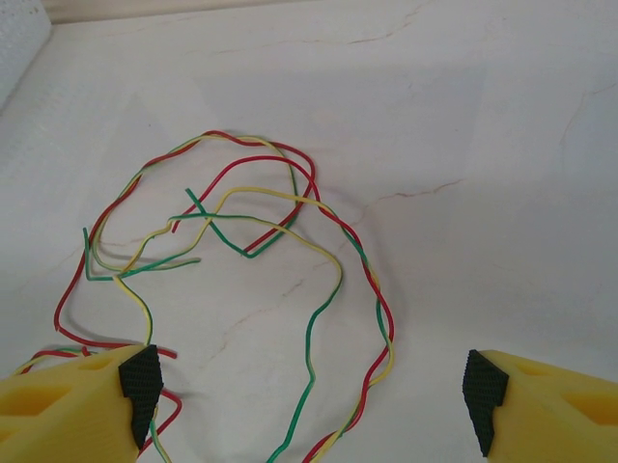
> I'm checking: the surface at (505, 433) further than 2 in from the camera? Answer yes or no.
Yes.
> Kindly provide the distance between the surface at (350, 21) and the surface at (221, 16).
148 mm.
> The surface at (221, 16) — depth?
413 mm.
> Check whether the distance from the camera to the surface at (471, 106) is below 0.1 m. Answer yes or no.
No.
